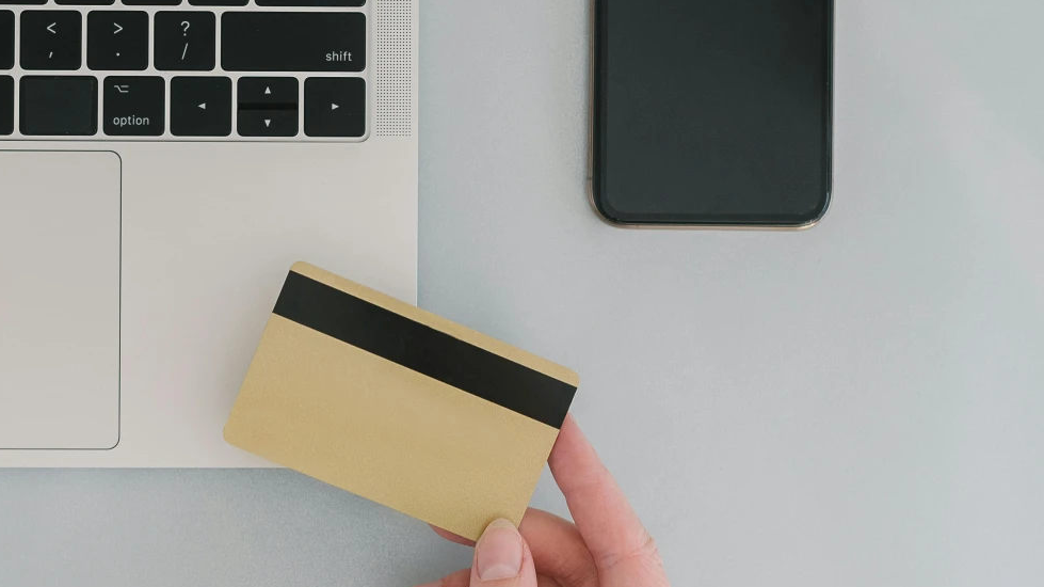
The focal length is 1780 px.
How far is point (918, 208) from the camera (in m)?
0.52
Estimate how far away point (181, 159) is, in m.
0.50
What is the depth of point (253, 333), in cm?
49.9
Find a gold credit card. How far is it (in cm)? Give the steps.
Pixel: (399, 403)
Opposite edges: (256, 355), (549, 454)
Size in the image = √((549 − 256)² + (454 − 355)²) = 309 px
True size ≈ 8.6 cm
Distance = focal length × true size ÷ size in the image = 1780 × 8.6 ÷ 309 = 49.5 cm
